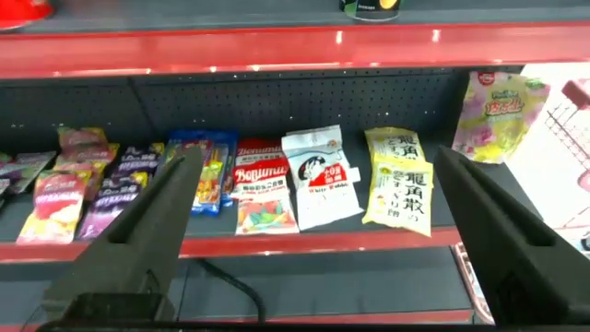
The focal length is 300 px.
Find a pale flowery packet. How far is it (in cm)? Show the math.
Location: (502, 115)
Opposite edges: (489, 163), (512, 72)
Apparent size = √((512 − 489)² + (163 − 72)²) = 94 px
Actual size ≈ 20.5 cm
Depth = focal length × actual size ÷ apparent size = 300 × 20.5 ÷ 94 = 65.4 cm
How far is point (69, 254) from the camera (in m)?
0.62
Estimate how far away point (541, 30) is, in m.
0.30
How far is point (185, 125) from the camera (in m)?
0.77
